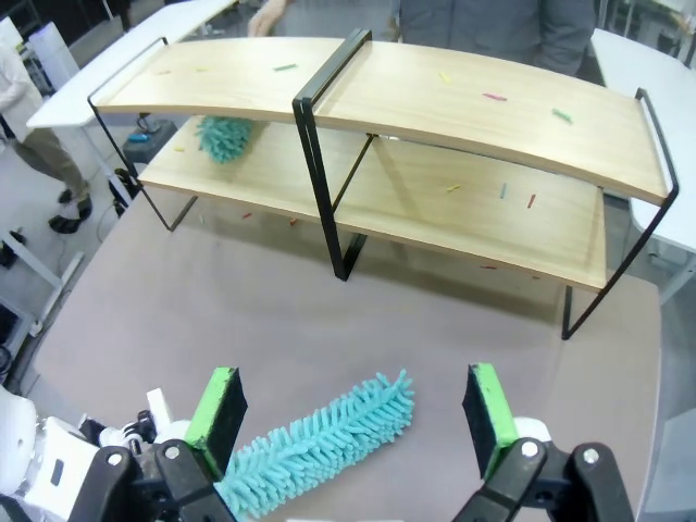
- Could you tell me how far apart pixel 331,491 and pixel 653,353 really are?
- 58.2 centimeters.
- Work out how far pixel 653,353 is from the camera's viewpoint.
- 52.7 centimeters.
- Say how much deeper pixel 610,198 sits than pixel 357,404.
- 105.0 centimeters.
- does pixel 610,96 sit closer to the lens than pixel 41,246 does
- Yes.
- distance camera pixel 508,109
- 37.8 centimeters.
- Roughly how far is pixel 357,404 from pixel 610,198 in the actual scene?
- 168.4 centimeters.
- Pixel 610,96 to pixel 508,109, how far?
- 16.8 centimeters.
